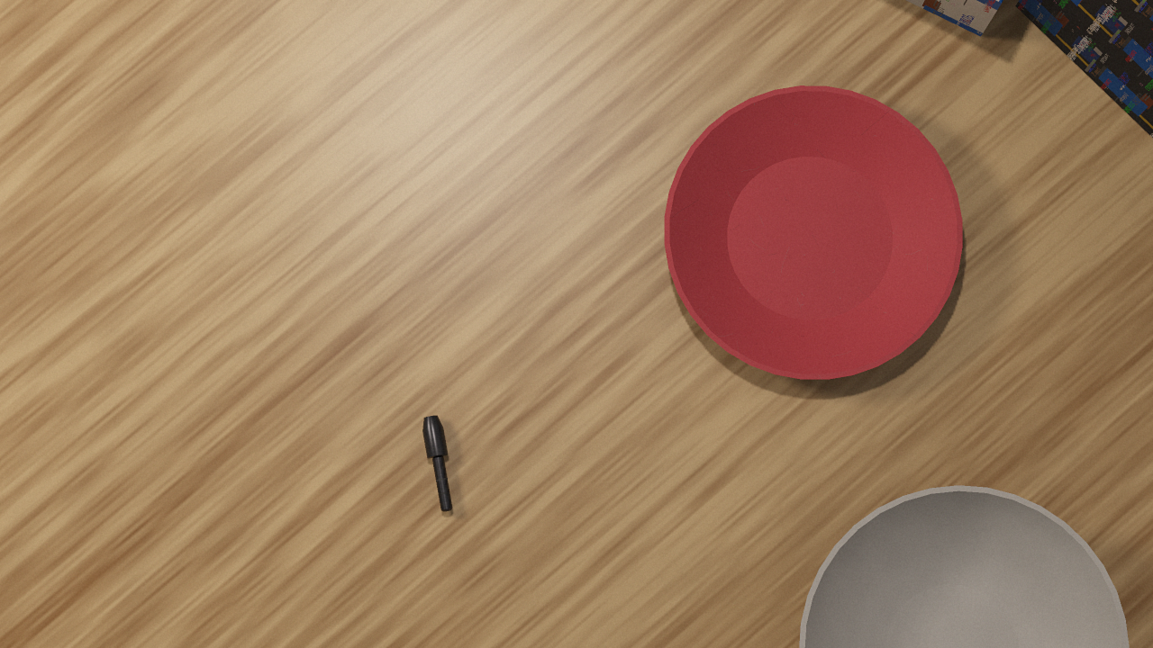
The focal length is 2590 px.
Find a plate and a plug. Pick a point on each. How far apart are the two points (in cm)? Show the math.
Plate: pixel (812, 232), depth ~ 141.3 cm
Plug: pixel (437, 454), depth ~ 138.8 cm
Gap in the image plane ~ 23.7 cm
Depth gap = 141.3 - 138.8 = 2.5 cm
Distance = sqrt(gap in the image plane**2 + depth gap**2) = sqrt(23.7**2 + 2.5**2) = 23.8 cm
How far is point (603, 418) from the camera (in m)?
1.402
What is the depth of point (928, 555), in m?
1.383
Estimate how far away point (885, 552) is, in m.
1.375
